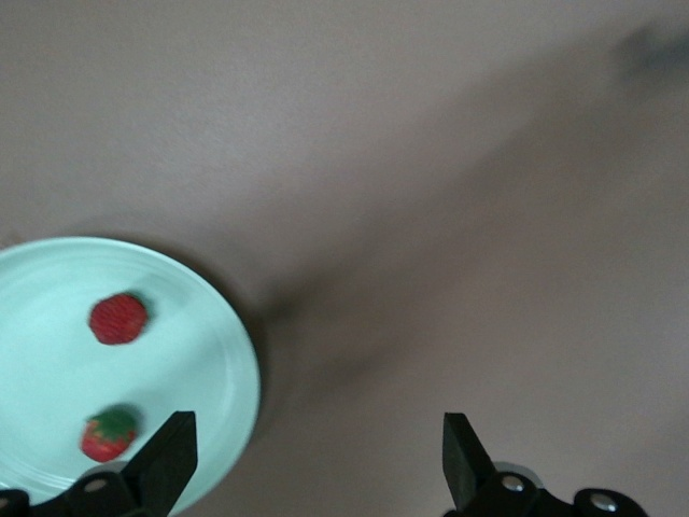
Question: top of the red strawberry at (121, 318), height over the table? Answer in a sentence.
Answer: It reaches 32 millimeters.

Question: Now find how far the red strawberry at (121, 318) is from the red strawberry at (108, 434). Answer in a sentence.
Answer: I'd say 76 millimeters.

